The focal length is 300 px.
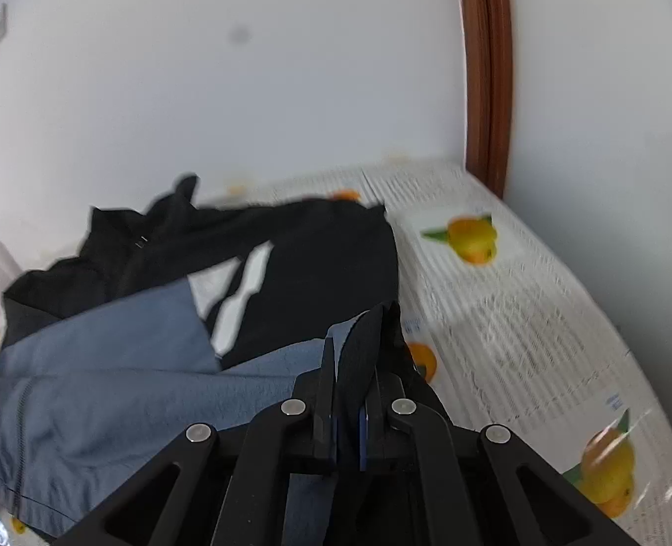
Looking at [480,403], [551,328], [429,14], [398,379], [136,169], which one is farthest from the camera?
[136,169]

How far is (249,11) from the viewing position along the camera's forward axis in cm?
29.6

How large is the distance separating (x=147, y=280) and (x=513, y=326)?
344mm

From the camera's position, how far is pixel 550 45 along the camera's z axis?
9.31 inches

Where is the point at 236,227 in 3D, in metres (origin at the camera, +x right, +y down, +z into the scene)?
(-0.106, -0.048, 0.312)

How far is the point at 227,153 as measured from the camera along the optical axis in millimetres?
419

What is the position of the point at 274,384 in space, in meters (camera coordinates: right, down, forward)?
(-0.037, 0.067, 0.173)

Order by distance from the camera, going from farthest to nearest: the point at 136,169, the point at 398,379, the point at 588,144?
the point at 136,169
the point at 588,144
the point at 398,379

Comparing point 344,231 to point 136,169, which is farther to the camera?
point 136,169

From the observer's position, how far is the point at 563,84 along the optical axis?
0.249m

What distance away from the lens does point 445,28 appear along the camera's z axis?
0.344 meters

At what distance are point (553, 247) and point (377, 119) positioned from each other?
332 millimetres

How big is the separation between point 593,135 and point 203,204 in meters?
0.558

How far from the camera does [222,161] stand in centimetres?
42.5

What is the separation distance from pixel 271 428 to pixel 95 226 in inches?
18.43

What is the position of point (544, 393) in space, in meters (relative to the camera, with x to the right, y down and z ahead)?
(0.137, 0.081, 0.156)

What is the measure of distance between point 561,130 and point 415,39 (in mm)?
254

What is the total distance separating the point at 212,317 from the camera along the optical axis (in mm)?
233

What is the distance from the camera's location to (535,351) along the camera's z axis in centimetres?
18.0

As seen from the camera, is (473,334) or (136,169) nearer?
(473,334)

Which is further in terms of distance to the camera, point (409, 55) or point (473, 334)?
point (409, 55)

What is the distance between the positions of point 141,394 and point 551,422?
280 mm

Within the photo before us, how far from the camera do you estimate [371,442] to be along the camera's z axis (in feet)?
0.224
